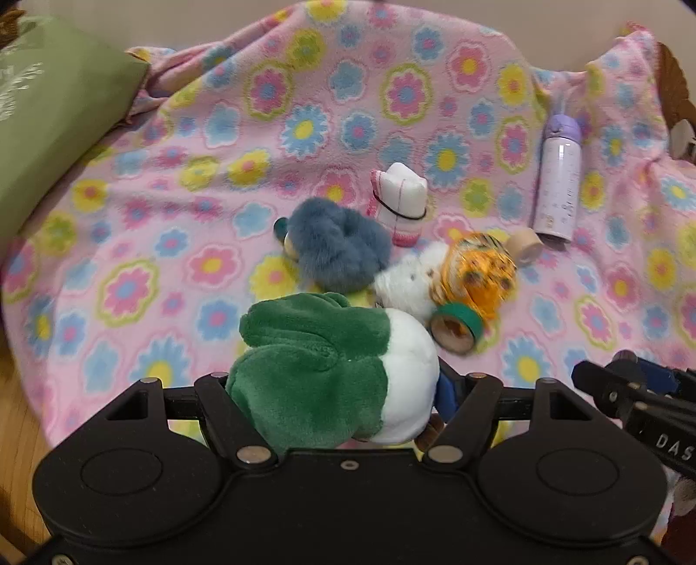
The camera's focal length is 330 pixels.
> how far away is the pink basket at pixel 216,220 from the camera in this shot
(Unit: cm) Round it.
not found
> Now find how far the spot at 296,105 is from the spot at 155,151. (Unit: cm) Round it.
20
